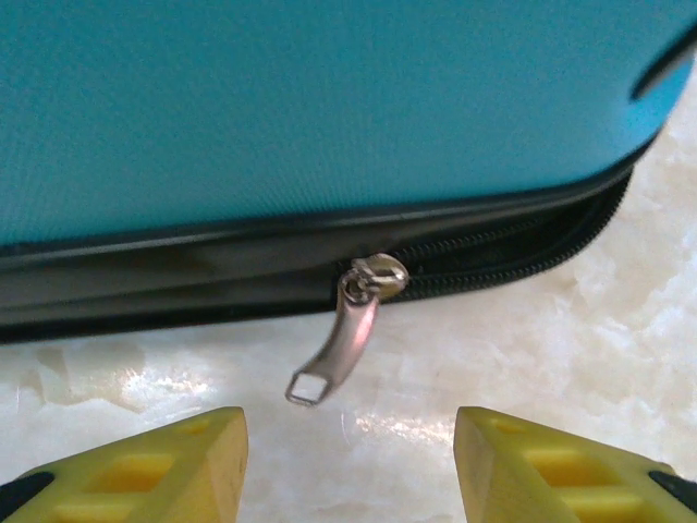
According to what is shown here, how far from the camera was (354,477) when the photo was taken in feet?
0.579

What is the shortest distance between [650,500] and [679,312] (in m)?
0.218

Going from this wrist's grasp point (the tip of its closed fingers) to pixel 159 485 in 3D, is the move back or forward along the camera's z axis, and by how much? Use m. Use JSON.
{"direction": "back", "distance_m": 0.031}

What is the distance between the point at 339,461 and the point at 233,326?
0.071 meters

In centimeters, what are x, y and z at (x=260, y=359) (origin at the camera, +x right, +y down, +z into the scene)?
(-3.7, 3.9, 18.0)

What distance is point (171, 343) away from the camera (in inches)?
6.88

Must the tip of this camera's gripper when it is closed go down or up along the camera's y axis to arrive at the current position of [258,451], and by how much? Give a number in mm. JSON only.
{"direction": "down", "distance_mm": 39}

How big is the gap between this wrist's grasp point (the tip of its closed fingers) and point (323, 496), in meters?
0.099

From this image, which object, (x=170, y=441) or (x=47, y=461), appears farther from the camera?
(x=47, y=461)

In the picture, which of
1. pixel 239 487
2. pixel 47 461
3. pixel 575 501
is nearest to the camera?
pixel 575 501

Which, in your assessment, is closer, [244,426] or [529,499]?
[529,499]

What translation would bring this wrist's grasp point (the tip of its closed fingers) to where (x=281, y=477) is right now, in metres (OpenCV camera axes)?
(-0.028, 0.050, 0.078)

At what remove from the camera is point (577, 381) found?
8.12 inches

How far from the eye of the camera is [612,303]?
8.69 inches

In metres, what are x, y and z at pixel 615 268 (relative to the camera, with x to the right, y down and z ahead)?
(0.142, 0.001, 0.226)

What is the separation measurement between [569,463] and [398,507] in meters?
0.126

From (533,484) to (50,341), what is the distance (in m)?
0.178

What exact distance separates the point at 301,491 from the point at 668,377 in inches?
7.52

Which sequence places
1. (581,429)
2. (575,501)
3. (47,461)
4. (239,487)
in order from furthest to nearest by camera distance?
(581,429), (47,461), (239,487), (575,501)

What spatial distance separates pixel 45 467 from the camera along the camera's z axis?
0.066m

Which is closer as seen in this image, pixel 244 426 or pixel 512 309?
pixel 244 426

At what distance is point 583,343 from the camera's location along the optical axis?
0.212 metres

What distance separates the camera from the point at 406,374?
191 millimetres

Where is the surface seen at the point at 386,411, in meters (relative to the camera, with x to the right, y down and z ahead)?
(0.016, 0.063, 0.185)

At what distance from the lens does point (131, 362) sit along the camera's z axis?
0.170m

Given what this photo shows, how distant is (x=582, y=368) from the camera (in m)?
0.208

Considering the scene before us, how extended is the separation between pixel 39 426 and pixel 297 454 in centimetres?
9.8
